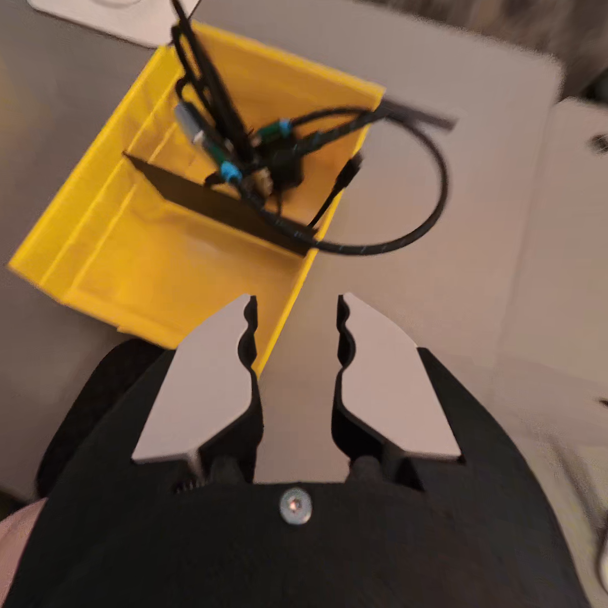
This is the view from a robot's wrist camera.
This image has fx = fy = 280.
<question>Who's farther from the camera here, the yellow bin at pixel (119, 254) or pixel (426, 40)?
[1] pixel (426, 40) [2] the yellow bin at pixel (119, 254)</question>
<answer>1</answer>
<question>How far is the black divider at pixel (198, 200) from me, looking through this camera?
[1] 295 millimetres [2] 1166 millimetres [3] 587 millimetres</question>
<answer>1</answer>
<question>Give me the depth of pixel (285, 477).
[1] 96 millimetres [2] 162 millimetres [3] 461 millimetres [4] 273 millimetres</question>
<answer>4</answer>
<question>Guess how far pixel (364, 87) is from the lens.
[1] 404 millimetres [2] 263 millimetres</question>
<answer>2</answer>
